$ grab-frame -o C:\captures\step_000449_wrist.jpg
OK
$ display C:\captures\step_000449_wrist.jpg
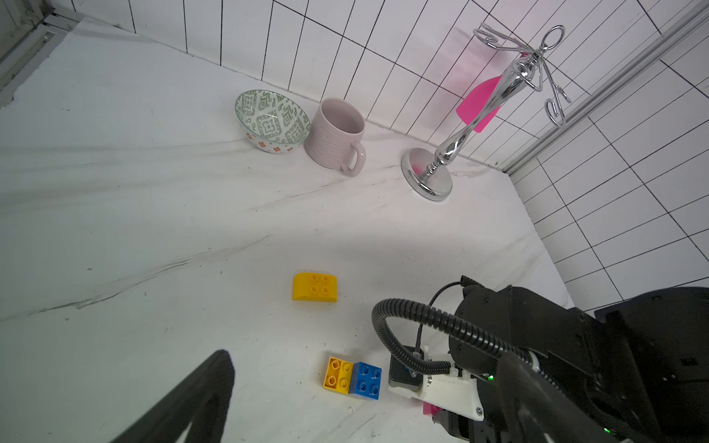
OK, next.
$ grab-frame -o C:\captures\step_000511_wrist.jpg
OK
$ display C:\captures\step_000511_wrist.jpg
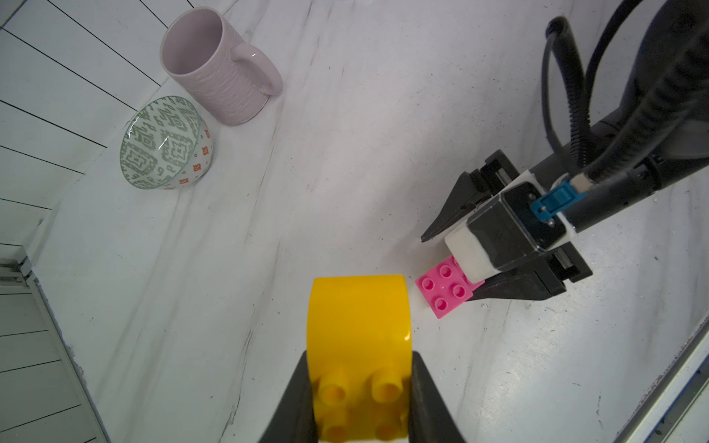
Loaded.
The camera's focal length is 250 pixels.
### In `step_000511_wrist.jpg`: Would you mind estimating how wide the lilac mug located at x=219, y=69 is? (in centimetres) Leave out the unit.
8.7

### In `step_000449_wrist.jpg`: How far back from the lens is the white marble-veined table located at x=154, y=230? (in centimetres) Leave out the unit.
29.3

